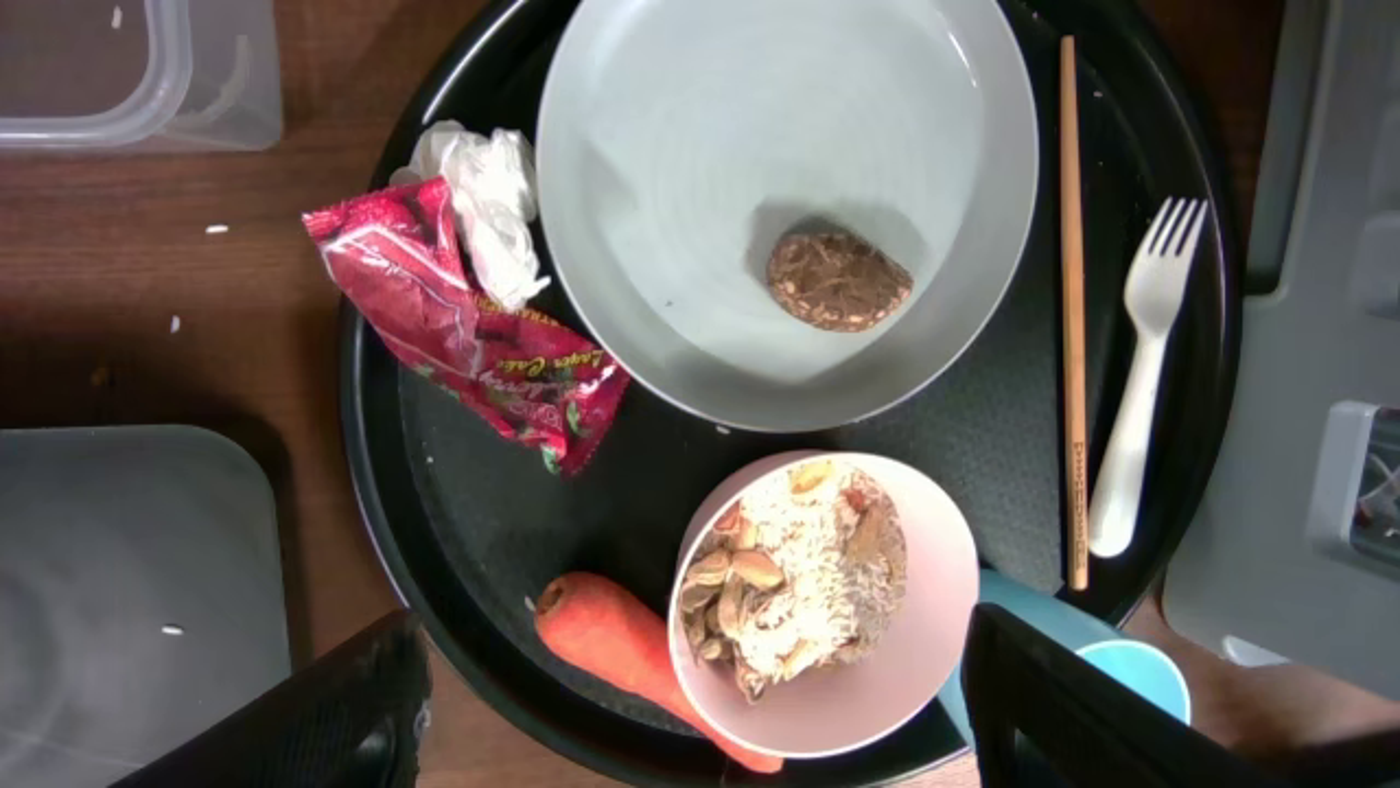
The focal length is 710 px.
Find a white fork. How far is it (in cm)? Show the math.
Pixel: (1160, 272)
Edge pixels: (1096, 555), (1177, 199)
Apparent size = √((1177 - 1096)² + (555 - 199)²) = 365 px
True size ≈ 16.1 cm
Distance from the camera = focal length · true size / apparent size = 710 · 16.1 / 365 = 31.3 cm
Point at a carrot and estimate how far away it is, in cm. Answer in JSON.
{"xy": [600, 631], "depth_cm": 25.6}
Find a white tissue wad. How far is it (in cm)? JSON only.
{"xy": [484, 165], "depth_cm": 22.1}
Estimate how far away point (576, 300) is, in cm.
24.3
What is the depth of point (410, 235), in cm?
21.2
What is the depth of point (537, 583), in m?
0.282
